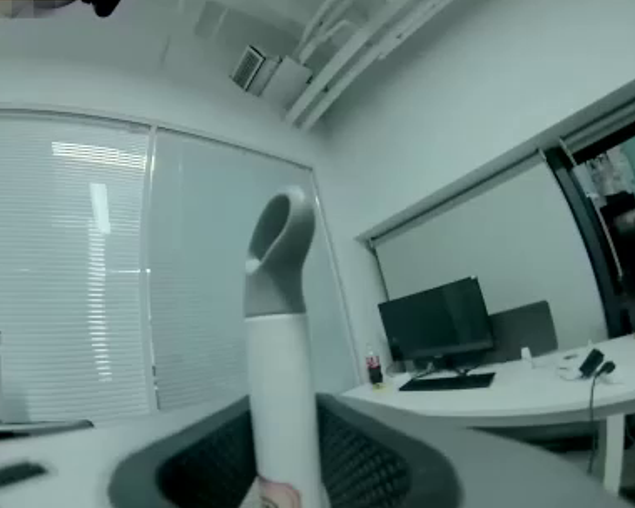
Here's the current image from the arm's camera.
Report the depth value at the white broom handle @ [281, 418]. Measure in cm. 7.0cm
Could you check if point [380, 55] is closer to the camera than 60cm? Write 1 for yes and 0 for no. 0
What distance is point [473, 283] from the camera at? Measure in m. 1.099m
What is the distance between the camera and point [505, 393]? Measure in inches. 27.5in
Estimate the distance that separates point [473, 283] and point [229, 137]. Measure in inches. 63.7in
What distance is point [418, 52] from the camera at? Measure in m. 1.529m
